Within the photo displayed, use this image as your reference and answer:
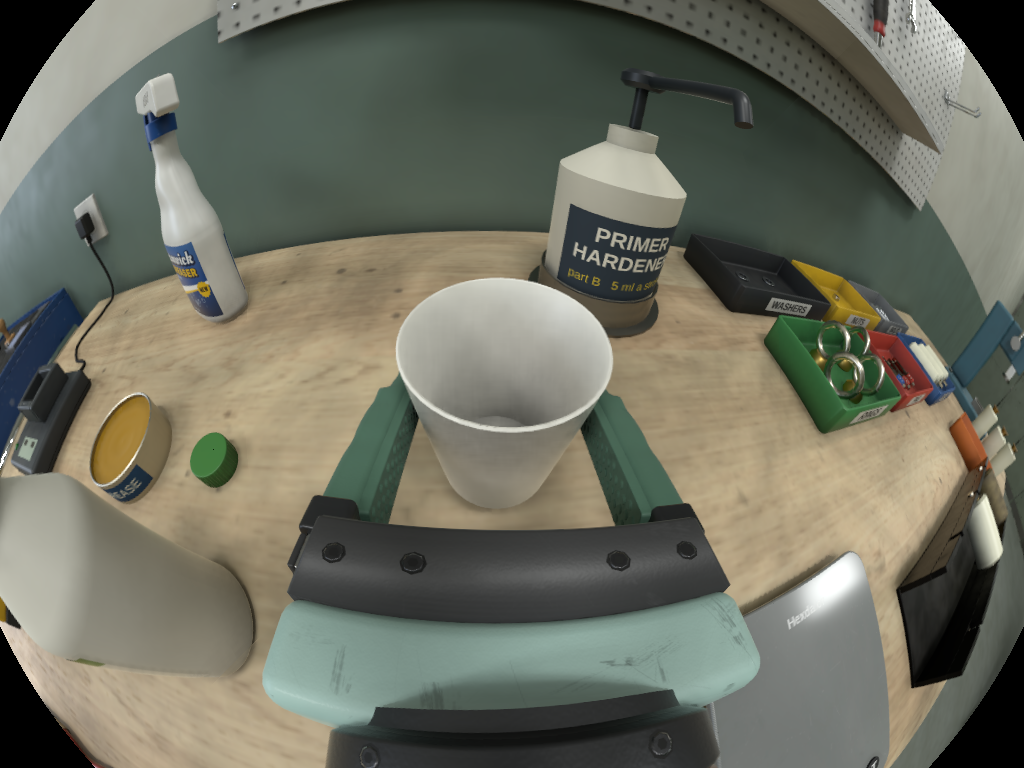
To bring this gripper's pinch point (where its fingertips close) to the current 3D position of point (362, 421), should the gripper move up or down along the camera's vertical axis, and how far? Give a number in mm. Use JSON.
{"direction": "down", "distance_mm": 19}

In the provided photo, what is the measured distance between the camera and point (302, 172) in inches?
11.90

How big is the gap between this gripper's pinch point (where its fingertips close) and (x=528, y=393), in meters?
0.020

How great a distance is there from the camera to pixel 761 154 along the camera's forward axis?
319 mm

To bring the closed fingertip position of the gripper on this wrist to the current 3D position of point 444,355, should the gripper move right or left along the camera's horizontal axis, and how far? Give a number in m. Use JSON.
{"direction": "left", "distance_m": 0.023}

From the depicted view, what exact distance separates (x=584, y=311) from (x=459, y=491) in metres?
0.099

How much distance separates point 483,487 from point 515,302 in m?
0.078

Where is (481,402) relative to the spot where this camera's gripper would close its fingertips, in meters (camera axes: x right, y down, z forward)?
(-0.010, 0.017, 0.015)

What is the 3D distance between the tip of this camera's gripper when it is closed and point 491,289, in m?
0.044

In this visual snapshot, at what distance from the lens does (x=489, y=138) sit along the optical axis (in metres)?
0.316

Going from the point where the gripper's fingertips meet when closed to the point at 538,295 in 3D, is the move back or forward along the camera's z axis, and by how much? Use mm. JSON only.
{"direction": "back", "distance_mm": 30}

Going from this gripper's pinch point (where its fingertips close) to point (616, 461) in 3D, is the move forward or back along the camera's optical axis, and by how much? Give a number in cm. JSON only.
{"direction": "back", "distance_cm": 6.9}

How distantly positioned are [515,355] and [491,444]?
0.241 feet

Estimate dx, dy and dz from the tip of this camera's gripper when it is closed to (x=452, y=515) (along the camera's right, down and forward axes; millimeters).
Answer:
(-26, 79, 9)

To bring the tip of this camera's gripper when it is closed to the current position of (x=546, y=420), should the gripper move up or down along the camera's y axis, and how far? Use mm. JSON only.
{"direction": "down", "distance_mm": 25}

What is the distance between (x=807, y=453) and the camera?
216mm

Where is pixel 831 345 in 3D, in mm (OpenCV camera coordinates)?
(445, -54, 326)

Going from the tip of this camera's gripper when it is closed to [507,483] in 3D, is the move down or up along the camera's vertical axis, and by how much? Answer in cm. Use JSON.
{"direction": "down", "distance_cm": 4.4}

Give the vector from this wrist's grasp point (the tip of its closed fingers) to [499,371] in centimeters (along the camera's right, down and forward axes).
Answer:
(0.0, 0.1, 0.2)

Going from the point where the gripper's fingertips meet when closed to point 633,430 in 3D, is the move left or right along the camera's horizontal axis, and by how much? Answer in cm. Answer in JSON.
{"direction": "right", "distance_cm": 4.8}
